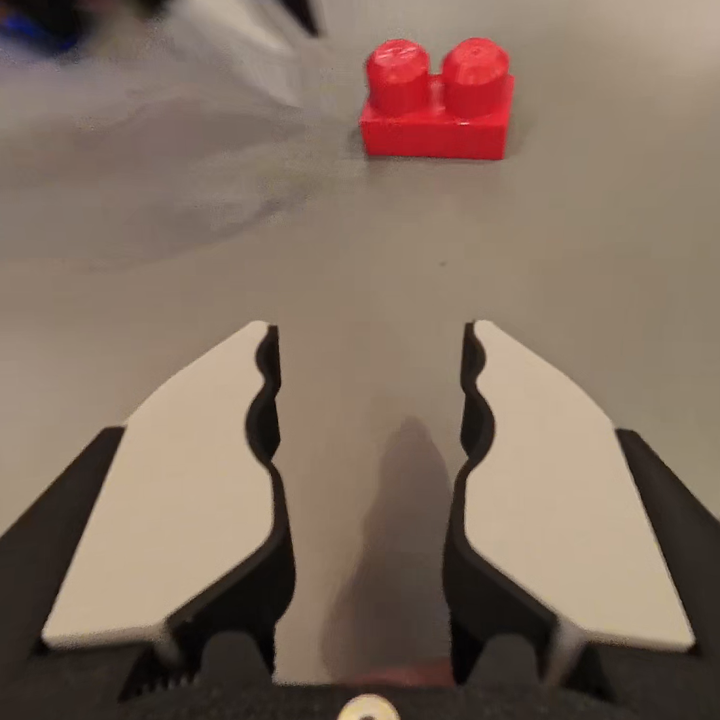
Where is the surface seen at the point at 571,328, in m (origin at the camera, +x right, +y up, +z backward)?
(0.078, 0.011, -0.190)

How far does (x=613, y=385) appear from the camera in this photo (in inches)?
7.01

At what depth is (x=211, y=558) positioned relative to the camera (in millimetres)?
70

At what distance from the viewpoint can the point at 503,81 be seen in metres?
0.21

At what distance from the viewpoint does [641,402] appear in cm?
17.4

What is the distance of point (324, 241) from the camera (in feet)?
0.75

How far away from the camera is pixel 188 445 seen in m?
0.09

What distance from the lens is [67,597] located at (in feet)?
0.21

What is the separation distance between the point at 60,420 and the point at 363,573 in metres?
0.13

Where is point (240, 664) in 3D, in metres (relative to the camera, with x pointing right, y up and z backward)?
(-0.013, -0.033, -0.057)

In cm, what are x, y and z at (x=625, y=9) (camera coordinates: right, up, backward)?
(13.4, 17.5, -26.3)

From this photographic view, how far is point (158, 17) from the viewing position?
0.527 feet

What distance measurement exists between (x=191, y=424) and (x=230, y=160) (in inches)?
8.04

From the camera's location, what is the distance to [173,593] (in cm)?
6.5

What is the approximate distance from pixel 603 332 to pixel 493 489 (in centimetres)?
13.1
